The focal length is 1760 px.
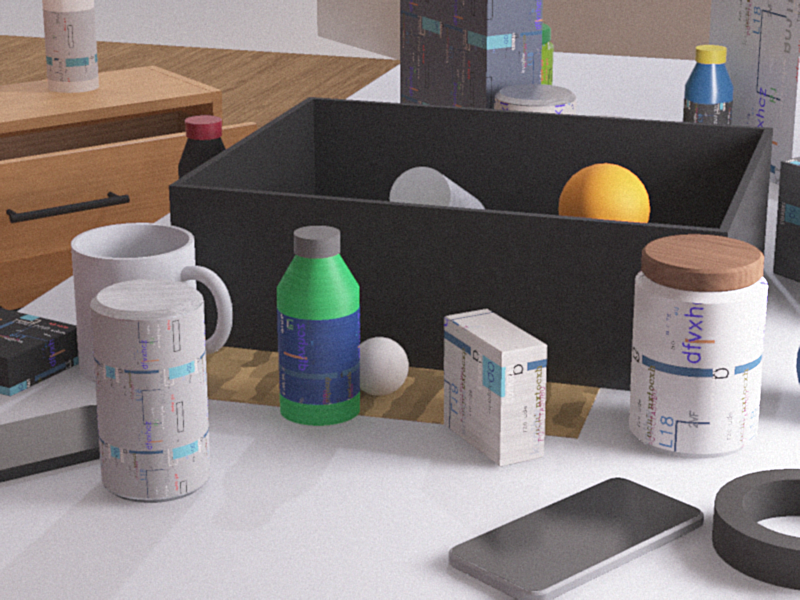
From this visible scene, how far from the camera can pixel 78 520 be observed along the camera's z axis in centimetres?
103.1

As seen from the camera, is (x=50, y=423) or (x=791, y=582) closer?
(x=791, y=582)

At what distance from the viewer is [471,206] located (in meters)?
1.408

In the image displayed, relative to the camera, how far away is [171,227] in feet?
4.137

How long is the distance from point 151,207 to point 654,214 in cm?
93.8

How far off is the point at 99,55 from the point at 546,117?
16.330ft

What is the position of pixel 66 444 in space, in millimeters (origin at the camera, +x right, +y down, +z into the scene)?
(-211, 91, 1113)

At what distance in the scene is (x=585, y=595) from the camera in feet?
3.100

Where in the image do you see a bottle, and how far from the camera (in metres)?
(318, 332), 1.136 metres

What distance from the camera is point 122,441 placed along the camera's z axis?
1.038 metres

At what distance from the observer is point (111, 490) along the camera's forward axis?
1.056 m

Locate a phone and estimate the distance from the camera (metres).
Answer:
[575,539], 0.989 metres

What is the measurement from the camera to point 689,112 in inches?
68.31

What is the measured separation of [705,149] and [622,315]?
29.7 cm

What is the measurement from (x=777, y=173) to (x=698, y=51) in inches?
5.59

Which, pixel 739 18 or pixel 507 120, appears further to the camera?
pixel 739 18

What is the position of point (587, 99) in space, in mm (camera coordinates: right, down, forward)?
(220, -236, 2067)

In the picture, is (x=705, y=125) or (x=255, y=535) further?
(x=705, y=125)

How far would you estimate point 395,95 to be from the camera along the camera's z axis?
2.089 meters
